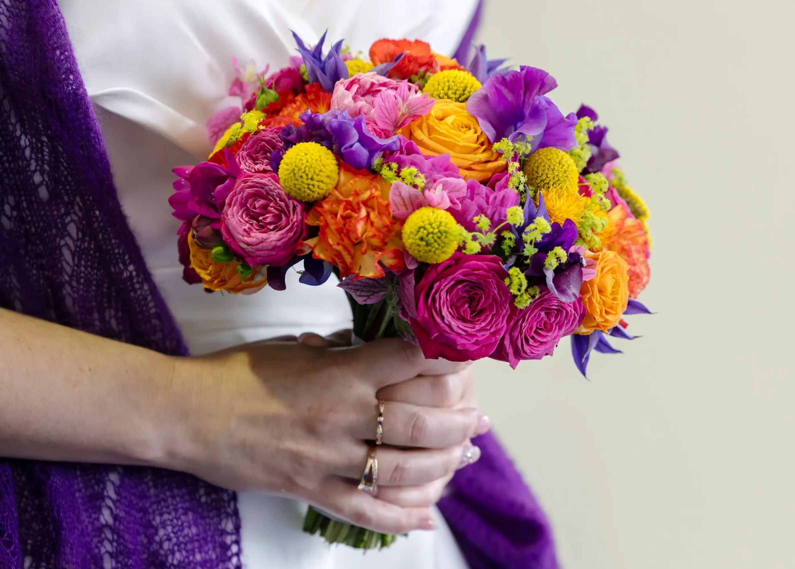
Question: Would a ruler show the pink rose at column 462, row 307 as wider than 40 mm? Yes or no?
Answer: Yes.

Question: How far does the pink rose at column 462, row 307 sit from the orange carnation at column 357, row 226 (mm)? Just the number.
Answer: 65

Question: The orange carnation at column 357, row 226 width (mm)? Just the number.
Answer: 58

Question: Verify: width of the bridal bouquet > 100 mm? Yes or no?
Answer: Yes.

